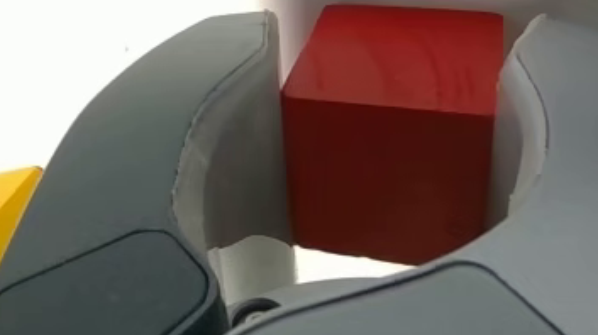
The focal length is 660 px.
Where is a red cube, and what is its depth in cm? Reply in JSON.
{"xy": [390, 92], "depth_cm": 11.6}
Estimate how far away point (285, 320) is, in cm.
6.1
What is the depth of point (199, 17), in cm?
17.0
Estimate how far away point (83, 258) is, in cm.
7.3
